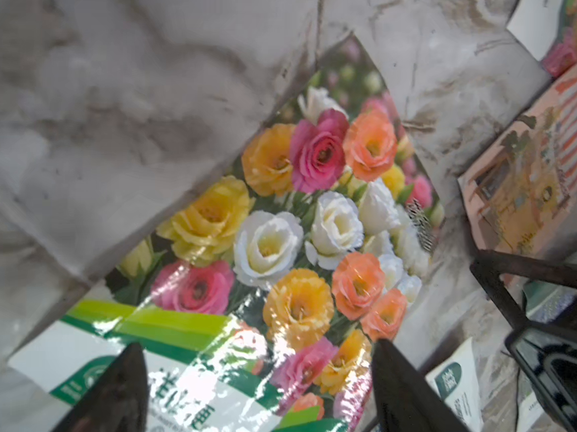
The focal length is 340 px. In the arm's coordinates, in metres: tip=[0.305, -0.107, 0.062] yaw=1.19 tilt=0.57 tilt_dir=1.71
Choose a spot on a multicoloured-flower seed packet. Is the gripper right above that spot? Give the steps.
Multicoloured-flower seed packet: at (259, 293)
Where the gripper would land: (207, 283)
Gap right in the image ~ 0.022 m
Gap up in the image ~ -0.010 m
Image right, in the arm's axes = (cos(yaw), sin(yaw)) = (cos(1.19), sin(1.19)) = (0.372, 0.928)
Image up, in the arm's axes = (-sin(yaw), cos(yaw)) = (-0.928, 0.372)
Move = gap right * image right + gap up * image up = 0.022 * (0.372, 0.928) + (-0.010) * (-0.928, 0.372) = (0.017, 0.017) m
Goal = tip + move = (0.305, -0.107) + (0.017, 0.017) = (0.322, -0.090) m
Distance to move = sqrt(0.017**2 + 0.017**2) = 0.024 m
Lined up (within 0.02 m)? 0.024 >= 0.02, so no
